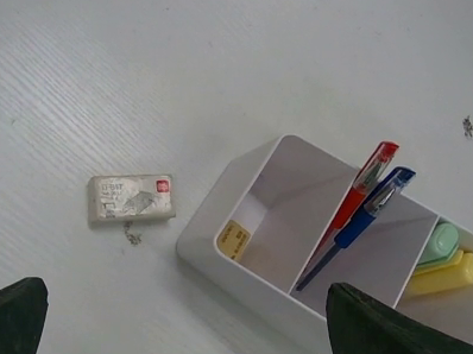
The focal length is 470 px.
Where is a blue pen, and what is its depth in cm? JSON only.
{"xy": [397, 181], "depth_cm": 26.5}
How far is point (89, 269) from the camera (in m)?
0.306
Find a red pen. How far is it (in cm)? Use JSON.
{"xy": [367, 176], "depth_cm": 27.0}
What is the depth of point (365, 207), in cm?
28.1
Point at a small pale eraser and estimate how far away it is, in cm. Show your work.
Pixel: (119, 198)
Endpoints: (88, 199), (171, 195)
Size in pixels = sqrt((171 - 88)**2 + (199 - 195)**2) = 83 px
Actual size ~ 5.4 cm
Depth = focal length * actual size / size in pixels = 470 * 5.4 / 83 = 30.6 cm
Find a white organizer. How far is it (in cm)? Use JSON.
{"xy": [283, 190], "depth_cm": 34.8}
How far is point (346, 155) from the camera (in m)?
0.393
